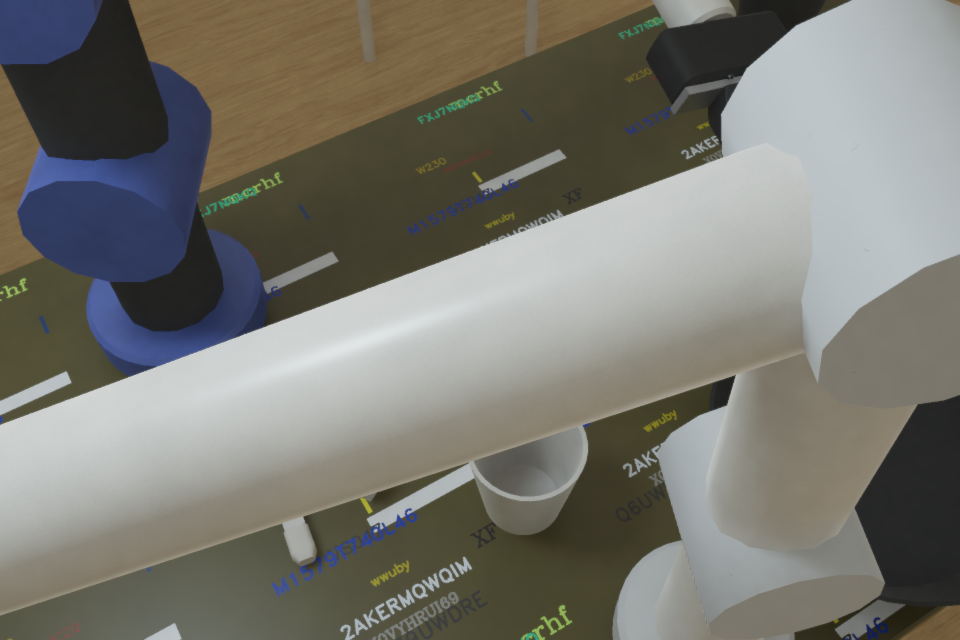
How much farther than the surface at (497, 380) is the surface at (676, 601) from the camera? [centimeters] No need to be exact. Answer in a sentence.
=> The depth of the surface at (676, 601) minus the depth of the surface at (497, 380) comes out to 27 cm.
How much farther than the surface at (236, 261) is the surface at (355, 45) from the camera? [centimeters] No need to be exact. Answer in a sentence.
=> The depth of the surface at (355, 45) minus the depth of the surface at (236, 261) comes out to 161 cm.
How much farther than the surface at (14, 539) is the plug at (300, 541) from the camera? [centimeters] No need to be exact. Answer in a sentence.
=> The depth of the plug at (300, 541) minus the depth of the surface at (14, 539) comes out to 35 cm.
How much farther than the surface at (130, 334) is the surface at (211, 177) from the camera? [centimeters] No need to be exact. Answer in a sentence.
=> The depth of the surface at (211, 177) minus the depth of the surface at (130, 334) comes out to 141 cm.
